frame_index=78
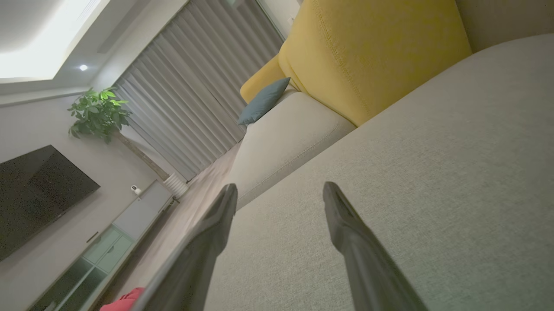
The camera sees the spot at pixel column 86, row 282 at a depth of six feet.
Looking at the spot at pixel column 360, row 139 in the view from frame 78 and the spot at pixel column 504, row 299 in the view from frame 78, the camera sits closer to the spot at pixel column 504, row 299 in the view from frame 78.
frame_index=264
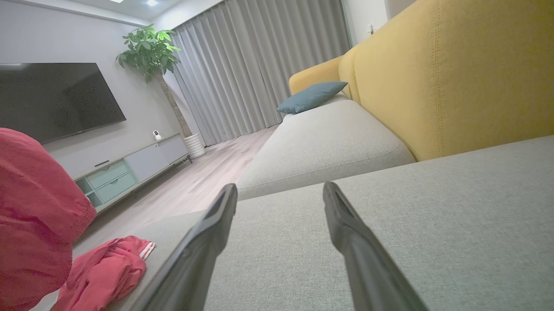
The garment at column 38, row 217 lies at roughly one foot from the camera.
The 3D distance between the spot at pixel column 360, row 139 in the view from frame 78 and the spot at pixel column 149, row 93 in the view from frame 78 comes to fourteen feet.
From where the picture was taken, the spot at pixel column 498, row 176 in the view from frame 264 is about one foot away.
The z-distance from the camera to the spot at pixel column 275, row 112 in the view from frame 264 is twelve feet.
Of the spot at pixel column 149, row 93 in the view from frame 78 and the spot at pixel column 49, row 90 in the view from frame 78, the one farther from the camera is the spot at pixel column 149, row 93 in the view from frame 78.
